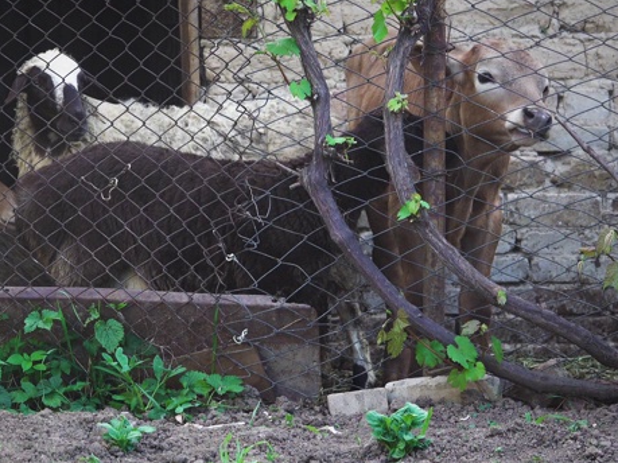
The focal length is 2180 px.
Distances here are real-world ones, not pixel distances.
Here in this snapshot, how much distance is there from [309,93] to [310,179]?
0.38 meters

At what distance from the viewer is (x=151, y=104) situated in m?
13.4

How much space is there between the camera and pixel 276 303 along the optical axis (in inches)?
350

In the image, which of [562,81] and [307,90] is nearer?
[307,90]

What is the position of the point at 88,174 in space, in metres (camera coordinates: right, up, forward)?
(-1.08, 0.28, 10.65)

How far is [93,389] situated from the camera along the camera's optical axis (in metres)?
8.55

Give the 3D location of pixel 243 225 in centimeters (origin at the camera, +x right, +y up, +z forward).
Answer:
(-30, 3, 1000)

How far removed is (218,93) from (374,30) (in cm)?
432

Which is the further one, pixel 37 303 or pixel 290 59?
pixel 290 59

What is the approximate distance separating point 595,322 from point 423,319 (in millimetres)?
4134

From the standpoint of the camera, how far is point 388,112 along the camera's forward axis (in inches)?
309

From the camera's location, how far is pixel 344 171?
1003 cm

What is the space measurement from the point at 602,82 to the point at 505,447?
5.40 m

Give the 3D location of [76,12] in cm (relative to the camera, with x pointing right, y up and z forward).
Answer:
(-207, 194, 1930)

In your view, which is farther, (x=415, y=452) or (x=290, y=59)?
(x=290, y=59)

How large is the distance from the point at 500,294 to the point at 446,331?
0.39 meters

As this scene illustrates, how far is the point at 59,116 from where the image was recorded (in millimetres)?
13274

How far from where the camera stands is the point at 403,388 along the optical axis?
8.31 m

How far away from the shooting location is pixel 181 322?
346 inches

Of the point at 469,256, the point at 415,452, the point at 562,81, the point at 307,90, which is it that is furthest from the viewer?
the point at 562,81

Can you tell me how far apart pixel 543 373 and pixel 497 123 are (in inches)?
75.5

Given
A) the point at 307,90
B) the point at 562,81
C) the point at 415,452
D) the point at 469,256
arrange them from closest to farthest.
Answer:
the point at 415,452
the point at 307,90
the point at 469,256
the point at 562,81

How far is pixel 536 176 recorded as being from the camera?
12.0m
